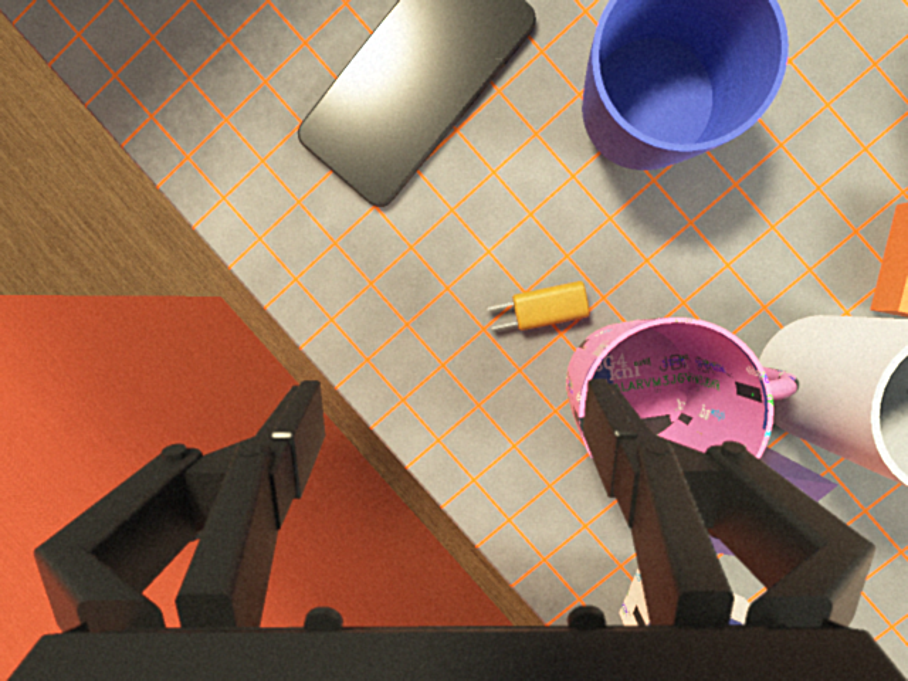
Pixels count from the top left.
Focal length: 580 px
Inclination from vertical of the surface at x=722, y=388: 4 deg
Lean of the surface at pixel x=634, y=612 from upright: 0 deg
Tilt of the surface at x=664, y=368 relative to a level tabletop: 0 deg
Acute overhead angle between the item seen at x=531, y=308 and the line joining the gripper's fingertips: 11 deg
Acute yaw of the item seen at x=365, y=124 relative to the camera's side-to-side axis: 49 deg
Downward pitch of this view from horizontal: 85 deg
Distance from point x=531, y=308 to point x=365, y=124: 15.9 centimetres
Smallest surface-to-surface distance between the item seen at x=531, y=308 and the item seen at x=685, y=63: 7.6 centimetres
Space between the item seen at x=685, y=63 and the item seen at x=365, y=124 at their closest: 4.5 centimetres
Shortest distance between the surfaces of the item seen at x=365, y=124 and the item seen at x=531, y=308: 9.3 centimetres
